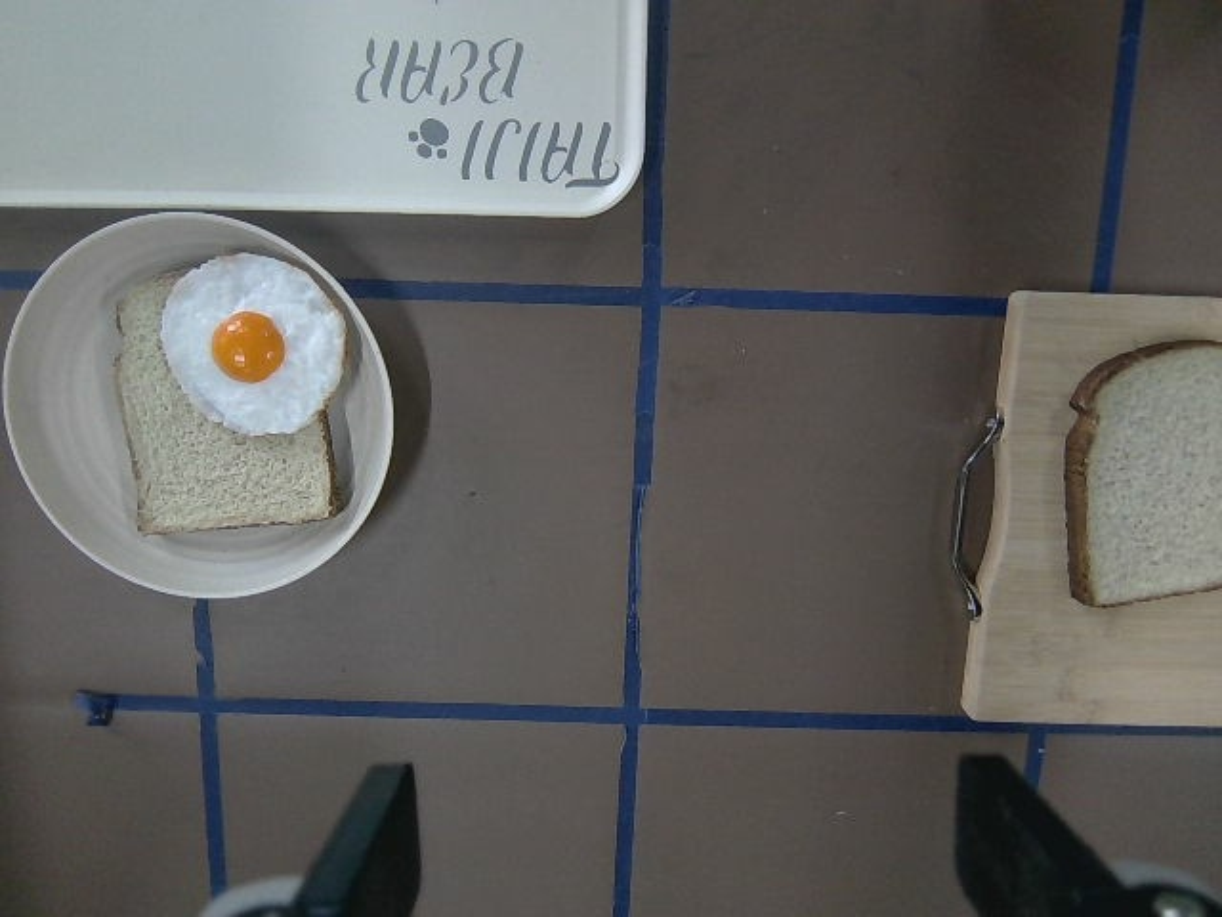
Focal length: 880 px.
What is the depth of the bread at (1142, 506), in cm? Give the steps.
Physical size ≈ 13.3 cm
Edges: (1142, 348), (1142, 598)
Size in the image = 598 − 348 = 250 px
Distance from the camera = focal length × physical size / size in the image = 880 × 13.3 / 250 = 46.8 cm
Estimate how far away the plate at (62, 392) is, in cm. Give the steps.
Physical size ≈ 19.8 cm
Edges: (198, 214), (198, 597)
Size in the image = 597 − 214 = 383 px
Distance from the camera = focal length × physical size / size in the image = 880 × 19.8 / 383 = 45.5 cm
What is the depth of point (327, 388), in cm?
45.0
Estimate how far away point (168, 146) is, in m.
0.448
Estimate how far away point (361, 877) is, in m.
0.115
